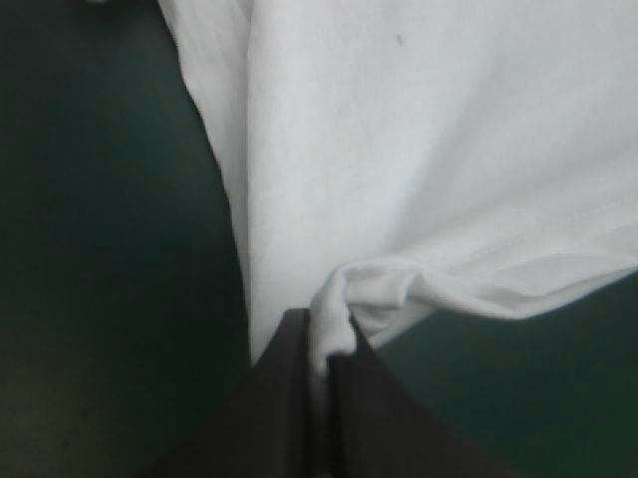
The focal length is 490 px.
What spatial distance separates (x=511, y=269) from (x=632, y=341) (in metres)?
0.08

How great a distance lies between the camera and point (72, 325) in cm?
21.0

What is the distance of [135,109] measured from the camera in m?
0.22

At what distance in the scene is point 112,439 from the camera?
209 millimetres

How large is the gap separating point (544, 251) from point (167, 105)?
0.18 meters

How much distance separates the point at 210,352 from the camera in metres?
0.22

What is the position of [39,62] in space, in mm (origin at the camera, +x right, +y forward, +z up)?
(-119, 215, 66)

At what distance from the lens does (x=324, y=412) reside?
3.79 inches

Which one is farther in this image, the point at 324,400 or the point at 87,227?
the point at 87,227

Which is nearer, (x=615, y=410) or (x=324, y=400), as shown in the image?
(x=324, y=400)

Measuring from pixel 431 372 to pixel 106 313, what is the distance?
5.74 inches

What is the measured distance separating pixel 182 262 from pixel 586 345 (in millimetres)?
195

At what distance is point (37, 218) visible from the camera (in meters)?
0.21

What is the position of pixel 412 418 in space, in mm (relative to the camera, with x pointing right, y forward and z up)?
(14, 72, -30)

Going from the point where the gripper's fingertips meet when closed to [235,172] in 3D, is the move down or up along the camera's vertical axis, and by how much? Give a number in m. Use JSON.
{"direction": "up", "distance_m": 0.050}

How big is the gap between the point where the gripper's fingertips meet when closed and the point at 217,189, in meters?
0.12

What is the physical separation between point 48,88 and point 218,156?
78 millimetres

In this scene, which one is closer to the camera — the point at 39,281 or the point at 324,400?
the point at 324,400

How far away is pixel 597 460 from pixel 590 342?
58 millimetres

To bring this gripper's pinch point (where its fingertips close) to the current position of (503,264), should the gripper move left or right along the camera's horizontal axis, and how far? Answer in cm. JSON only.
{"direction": "right", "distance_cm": 8.1}

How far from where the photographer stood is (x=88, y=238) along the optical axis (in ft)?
0.70

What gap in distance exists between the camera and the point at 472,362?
0.23m

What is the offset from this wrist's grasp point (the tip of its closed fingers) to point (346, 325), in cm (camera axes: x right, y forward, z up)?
(0.5, -1.6, 0.8)

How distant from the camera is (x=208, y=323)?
217mm

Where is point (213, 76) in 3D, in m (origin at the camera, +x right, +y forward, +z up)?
(-0.045, 0.222, 0.062)
